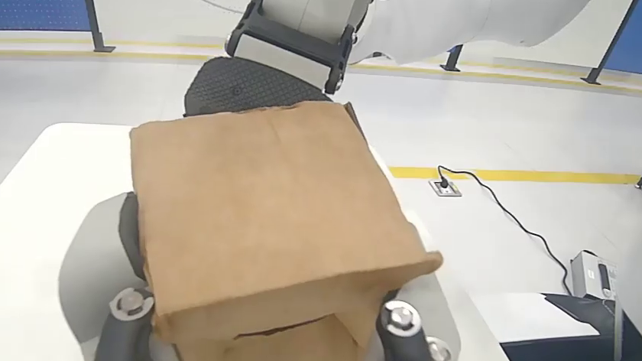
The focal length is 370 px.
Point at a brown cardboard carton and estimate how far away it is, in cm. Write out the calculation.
Pixel: (277, 238)
Edge pixels: (147, 274), (414, 230)
Size in pixels = √((414 − 147)² + (274 − 230)²) = 271 px
Physical size ≈ 6.9 cm
Distance from the camera = focal length × physical size ÷ size in pixels = 370 × 6.9 ÷ 271 = 9.4 cm
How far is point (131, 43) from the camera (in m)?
2.855
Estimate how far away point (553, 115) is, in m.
2.540
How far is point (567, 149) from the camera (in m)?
2.150
